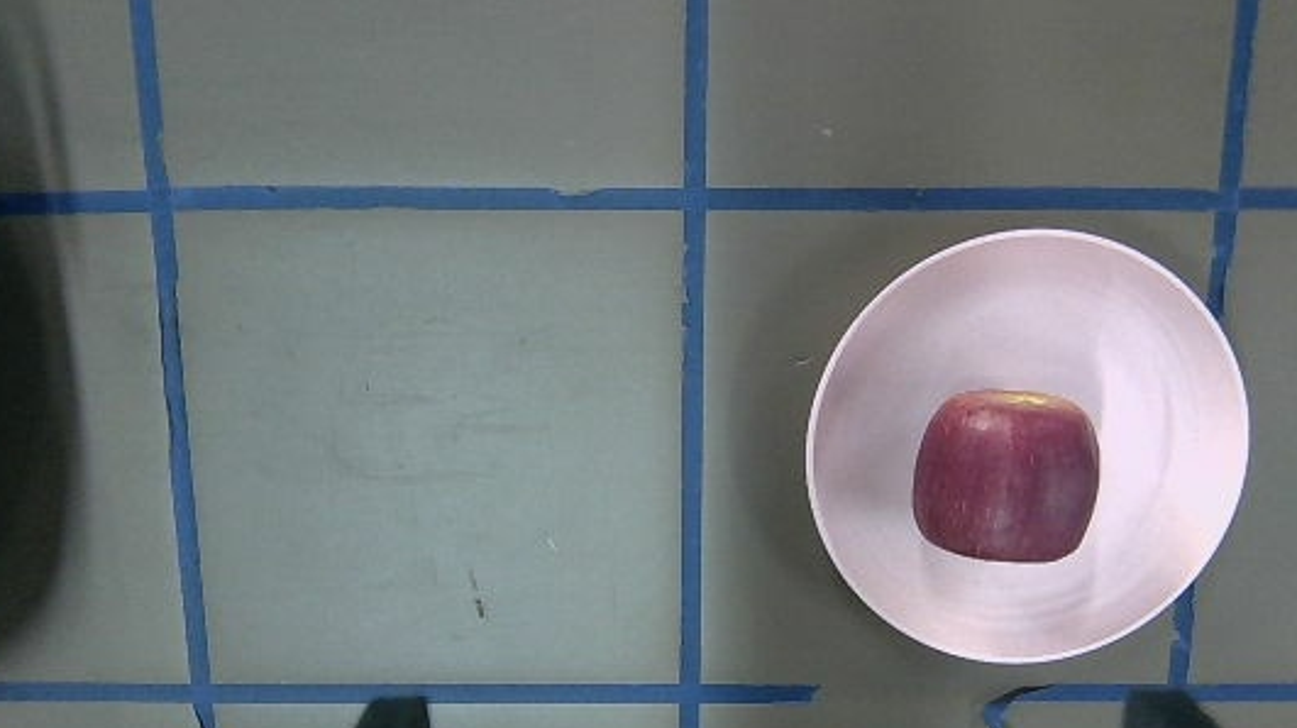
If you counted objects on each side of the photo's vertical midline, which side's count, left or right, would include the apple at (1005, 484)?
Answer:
right
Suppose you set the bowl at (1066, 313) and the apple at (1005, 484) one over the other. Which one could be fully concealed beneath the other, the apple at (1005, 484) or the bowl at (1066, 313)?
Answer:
the apple
